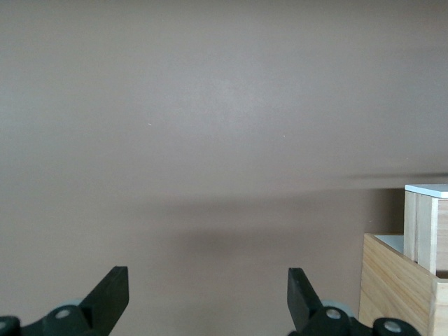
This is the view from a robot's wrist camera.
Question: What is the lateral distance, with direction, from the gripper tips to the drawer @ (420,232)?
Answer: Right by 12.3 inches

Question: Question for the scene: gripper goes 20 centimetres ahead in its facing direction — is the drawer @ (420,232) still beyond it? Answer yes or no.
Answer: Yes

